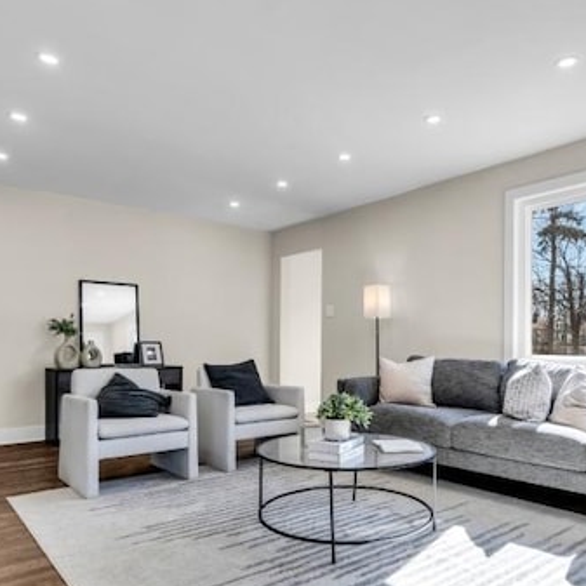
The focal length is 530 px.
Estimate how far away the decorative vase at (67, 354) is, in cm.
527.3
